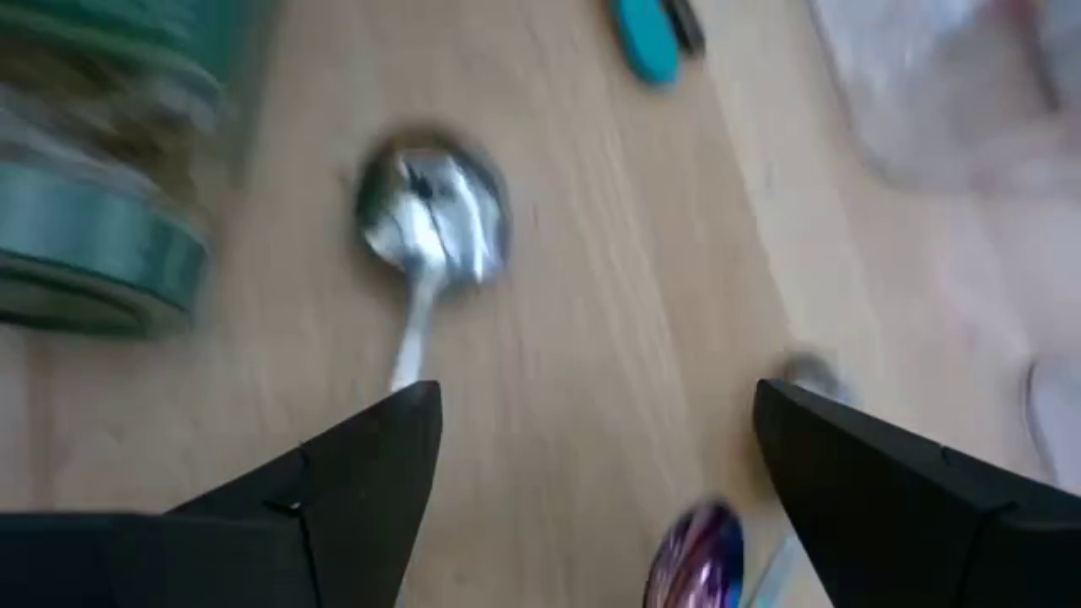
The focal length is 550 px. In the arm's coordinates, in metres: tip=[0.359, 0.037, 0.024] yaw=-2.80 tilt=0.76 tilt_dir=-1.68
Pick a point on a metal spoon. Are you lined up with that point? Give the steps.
Metal spoon: pixel (431, 211)
Spot straight below the gripper: (543, 414)
Offset right in the image ≈ -0.032 m
Offset up in the image ≈ 0.043 m
Image right, in the arm's axes = (cos(yaw), sin(yaw)) = (cos(-2.80), sin(-2.80)) = (-0.942, -0.335)
Image up, in the arm's axes = (-sin(yaw), cos(yaw)) = (0.335, -0.942)
Move = offset right × image right + offset up × image up = -0.032 × (-0.942, -0.335) + 0.043 × (0.335, -0.942) = (0.045, -0.030) m
New position = tip + move = (0.359, 0.037) + (0.045, -0.030) = (0.404, 0.007) m
Distance to move = √(0.045² + (-0.030)²) = 0.054 m
Lined up (within 0.02 m)? 0.054 ≥ 0.02, so no
